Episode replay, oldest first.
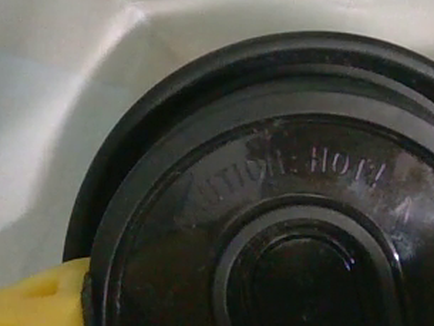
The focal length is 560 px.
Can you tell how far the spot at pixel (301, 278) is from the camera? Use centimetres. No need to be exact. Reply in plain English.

Measured from the camera, the spot at pixel (301, 278) is 8 centimeters away.

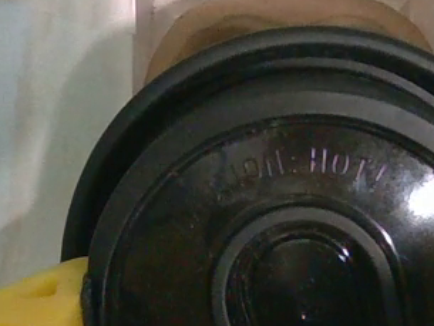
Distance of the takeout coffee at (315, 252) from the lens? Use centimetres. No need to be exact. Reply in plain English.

Seen from the camera, the takeout coffee at (315, 252) lies at a depth of 8 centimeters.

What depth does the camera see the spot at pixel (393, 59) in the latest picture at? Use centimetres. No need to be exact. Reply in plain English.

The photo places the spot at pixel (393, 59) in the latest picture at a depth of 8 centimeters.

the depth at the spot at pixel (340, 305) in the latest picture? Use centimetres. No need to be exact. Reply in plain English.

Judging by eye, the spot at pixel (340, 305) in the latest picture is 8 centimeters from the camera.

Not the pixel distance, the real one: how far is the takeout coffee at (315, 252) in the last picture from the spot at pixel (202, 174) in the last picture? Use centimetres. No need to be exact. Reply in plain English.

Between the takeout coffee at (315, 252) in the last picture and the spot at pixel (202, 174) in the last picture, the distance is 2 centimeters.

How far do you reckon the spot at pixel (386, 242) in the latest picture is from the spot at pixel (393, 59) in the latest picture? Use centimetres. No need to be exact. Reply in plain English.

The spot at pixel (386, 242) in the latest picture and the spot at pixel (393, 59) in the latest picture are 3 centimeters apart.

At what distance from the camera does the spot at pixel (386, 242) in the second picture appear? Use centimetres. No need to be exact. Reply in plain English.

Seen from the camera, the spot at pixel (386, 242) in the second picture lies at a depth of 8 centimeters.

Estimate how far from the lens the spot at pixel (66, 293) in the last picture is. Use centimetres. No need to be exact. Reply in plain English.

The range from the camera to the spot at pixel (66, 293) in the last picture is 9 centimeters.

